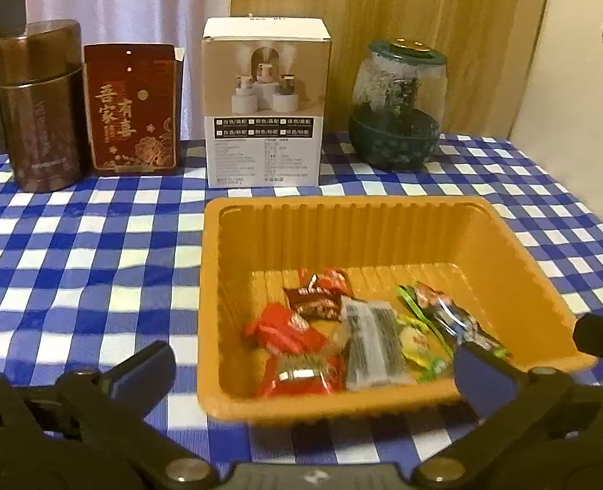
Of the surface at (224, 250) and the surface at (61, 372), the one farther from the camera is the surface at (224, 250).
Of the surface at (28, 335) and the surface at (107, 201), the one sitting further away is the surface at (107, 201).
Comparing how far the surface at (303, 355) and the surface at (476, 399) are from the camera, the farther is the surface at (303, 355).
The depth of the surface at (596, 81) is 51.0 centimetres.
